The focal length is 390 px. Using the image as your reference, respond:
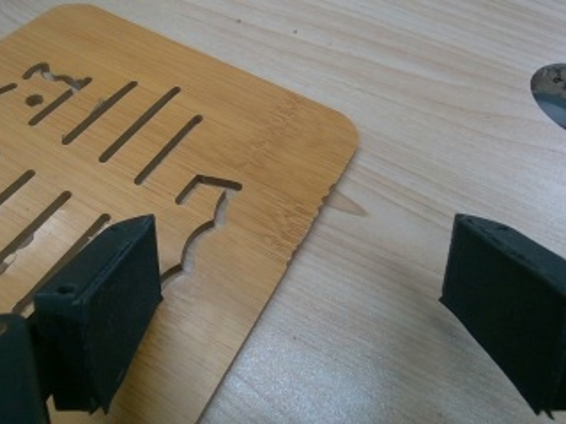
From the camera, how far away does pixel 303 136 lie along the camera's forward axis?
0.441ft

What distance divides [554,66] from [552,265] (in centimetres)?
15.2

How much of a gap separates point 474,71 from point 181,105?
126 mm

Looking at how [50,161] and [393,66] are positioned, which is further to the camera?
[393,66]

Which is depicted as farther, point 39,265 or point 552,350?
point 39,265

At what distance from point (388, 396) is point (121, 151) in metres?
0.107

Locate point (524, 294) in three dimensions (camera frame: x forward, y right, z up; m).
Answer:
(0.070, 0.043, -0.015)

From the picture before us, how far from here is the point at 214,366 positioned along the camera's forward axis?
9.4 centimetres

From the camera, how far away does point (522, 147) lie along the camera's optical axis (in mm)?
147

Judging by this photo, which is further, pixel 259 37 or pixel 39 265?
pixel 259 37

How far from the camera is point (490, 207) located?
0.131 meters

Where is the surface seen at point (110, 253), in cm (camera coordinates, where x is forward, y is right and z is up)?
(6.9, -3.2, -0.8)

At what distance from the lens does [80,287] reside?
0.195ft

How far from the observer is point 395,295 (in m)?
0.111

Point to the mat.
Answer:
[73,131]

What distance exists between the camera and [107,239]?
75 mm

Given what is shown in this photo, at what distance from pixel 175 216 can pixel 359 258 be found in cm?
5.6

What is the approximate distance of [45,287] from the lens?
0.194 feet
